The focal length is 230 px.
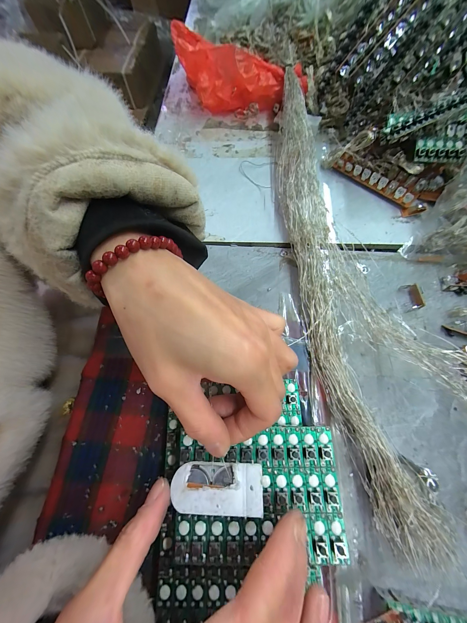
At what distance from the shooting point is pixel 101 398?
185 millimetres

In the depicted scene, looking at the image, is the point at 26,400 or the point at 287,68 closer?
the point at 26,400

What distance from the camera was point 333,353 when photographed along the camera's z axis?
18.0cm

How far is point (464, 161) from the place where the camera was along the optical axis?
0.214 meters

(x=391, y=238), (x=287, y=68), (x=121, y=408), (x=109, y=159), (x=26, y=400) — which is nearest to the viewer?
(x=109, y=159)

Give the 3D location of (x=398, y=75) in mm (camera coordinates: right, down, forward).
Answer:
(149, -214, 210)

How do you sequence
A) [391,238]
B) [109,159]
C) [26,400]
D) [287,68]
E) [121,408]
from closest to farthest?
1. [109,159]
2. [26,400]
3. [121,408]
4. [391,238]
5. [287,68]

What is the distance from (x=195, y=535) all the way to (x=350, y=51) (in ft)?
1.355

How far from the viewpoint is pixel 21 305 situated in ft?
0.507

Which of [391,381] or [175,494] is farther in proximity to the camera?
[391,381]

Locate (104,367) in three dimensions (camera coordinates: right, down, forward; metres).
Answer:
(-0.109, 0.047, 0.196)

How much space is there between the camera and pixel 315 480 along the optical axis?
0.137 meters

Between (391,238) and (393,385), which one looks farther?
(391,238)

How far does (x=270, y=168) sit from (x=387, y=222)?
0.457 feet

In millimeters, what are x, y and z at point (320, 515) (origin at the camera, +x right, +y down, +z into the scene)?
(49, 115, 131)

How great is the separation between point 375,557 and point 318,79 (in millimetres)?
449

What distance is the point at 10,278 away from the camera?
147mm

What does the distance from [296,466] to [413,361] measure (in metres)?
0.132

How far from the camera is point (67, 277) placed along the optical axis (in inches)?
4.79

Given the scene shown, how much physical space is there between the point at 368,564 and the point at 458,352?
0.164 metres

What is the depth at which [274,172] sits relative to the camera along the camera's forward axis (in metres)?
0.259

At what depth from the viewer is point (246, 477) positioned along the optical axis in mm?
131

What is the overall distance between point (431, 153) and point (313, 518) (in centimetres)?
30.3
